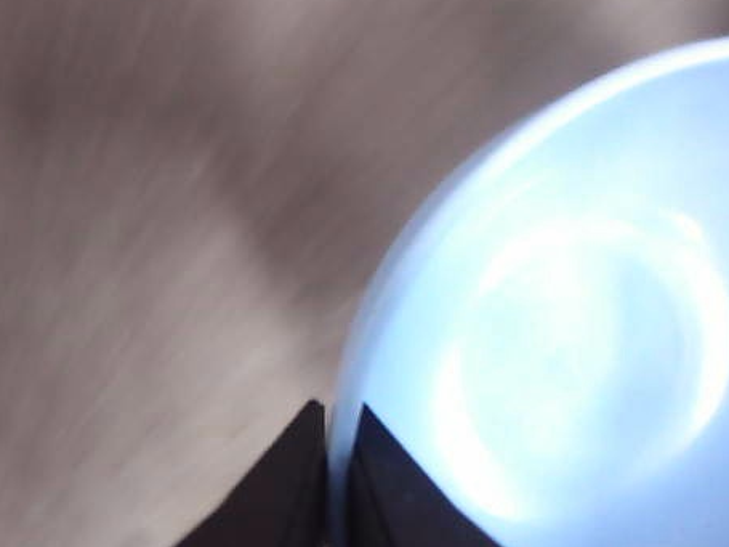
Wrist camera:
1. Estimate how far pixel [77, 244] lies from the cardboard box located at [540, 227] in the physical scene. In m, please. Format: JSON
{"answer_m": null}
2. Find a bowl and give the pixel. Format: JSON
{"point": [598, 342]}
